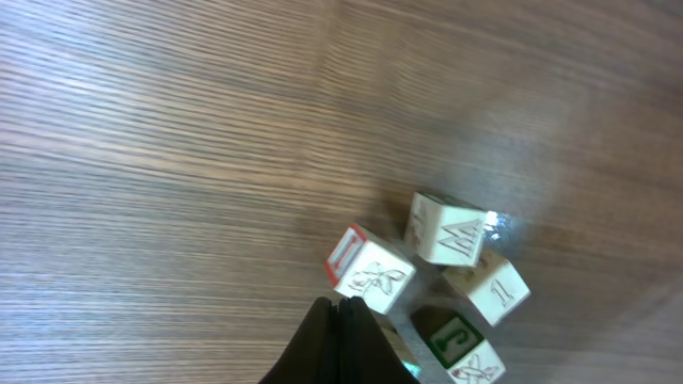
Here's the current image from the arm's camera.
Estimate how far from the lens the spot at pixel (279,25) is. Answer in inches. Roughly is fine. 6 in
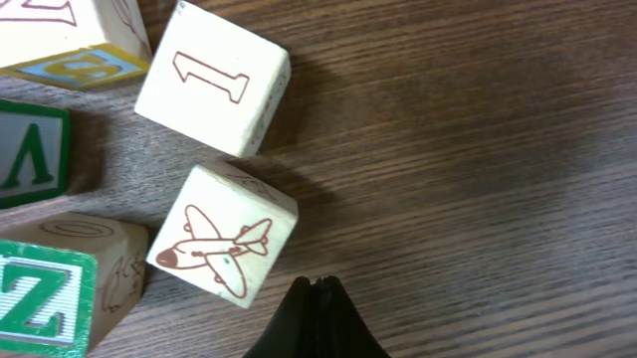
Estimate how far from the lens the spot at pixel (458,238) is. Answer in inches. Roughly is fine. 5 in
